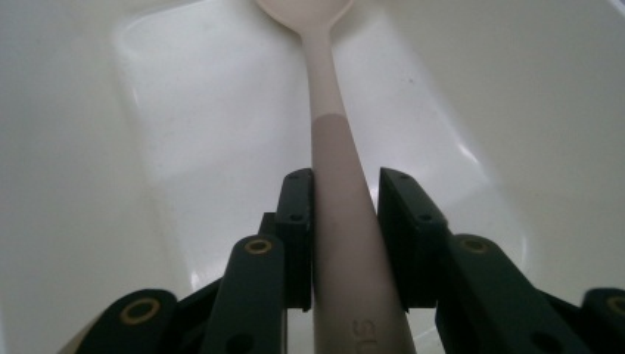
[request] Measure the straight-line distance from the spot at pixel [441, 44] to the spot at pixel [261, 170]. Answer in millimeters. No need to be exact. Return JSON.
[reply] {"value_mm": 130}
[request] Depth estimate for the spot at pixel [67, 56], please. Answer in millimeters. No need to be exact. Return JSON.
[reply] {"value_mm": 201}
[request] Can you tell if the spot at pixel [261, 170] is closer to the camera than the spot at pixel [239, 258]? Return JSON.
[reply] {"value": false}
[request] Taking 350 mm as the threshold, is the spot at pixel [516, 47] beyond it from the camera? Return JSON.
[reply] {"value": false}
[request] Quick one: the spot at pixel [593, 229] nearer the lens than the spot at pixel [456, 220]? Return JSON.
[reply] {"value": true}
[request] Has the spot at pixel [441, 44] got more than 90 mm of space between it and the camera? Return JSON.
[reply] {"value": true}
